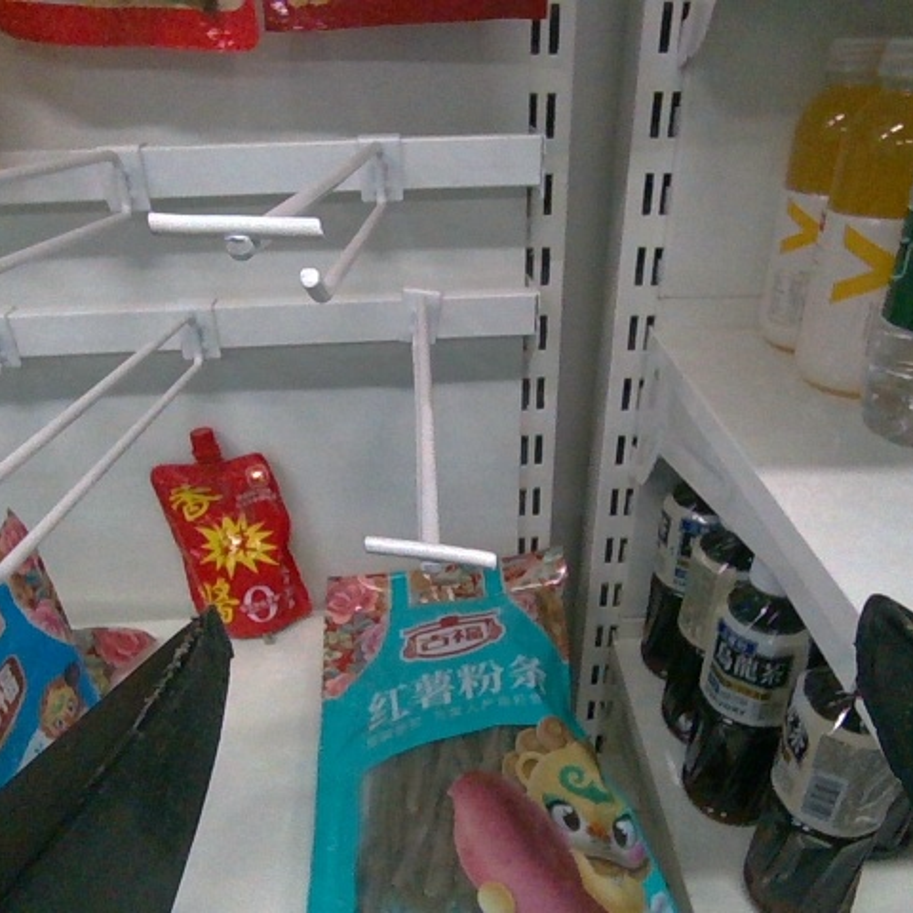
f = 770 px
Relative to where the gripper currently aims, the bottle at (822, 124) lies 0.196 metres right and 0.022 metres up.
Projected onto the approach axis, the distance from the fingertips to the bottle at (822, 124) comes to 0.402 metres.
